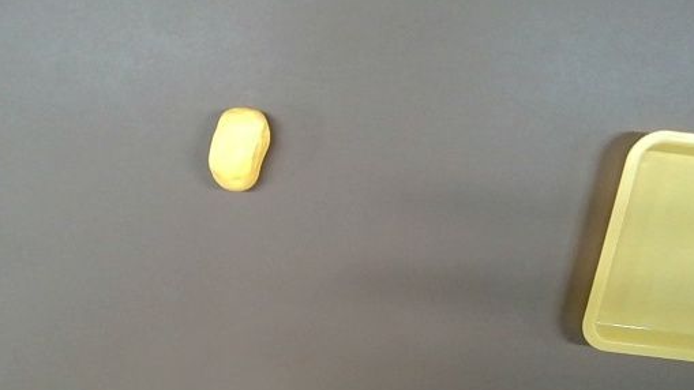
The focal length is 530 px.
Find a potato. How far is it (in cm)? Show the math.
Pixel: (239, 149)
Endpoints: (224, 189), (252, 108)
Apparent span = sqrt((252 - 224)^2 + (189 - 108)^2) = 86 px
Actual span: about 9.6 cm
Distance from the camera = focal length * actual span / apparent span = 530 * 9.6 / 86 = 59.2 cm
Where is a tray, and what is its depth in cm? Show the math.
Pixel: (663, 250)
Endpoints: (654, 356), (680, 132)
Apparent span = sqrt((680 - 654)^2 + (356 - 132)^2) = 226 px
Actual span: about 26.5 cm
Distance from the camera = focal length * actual span / apparent span = 530 * 26.5 / 226 = 62.1 cm
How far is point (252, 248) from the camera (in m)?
0.649
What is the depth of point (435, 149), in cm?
60.7
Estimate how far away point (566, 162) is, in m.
0.602
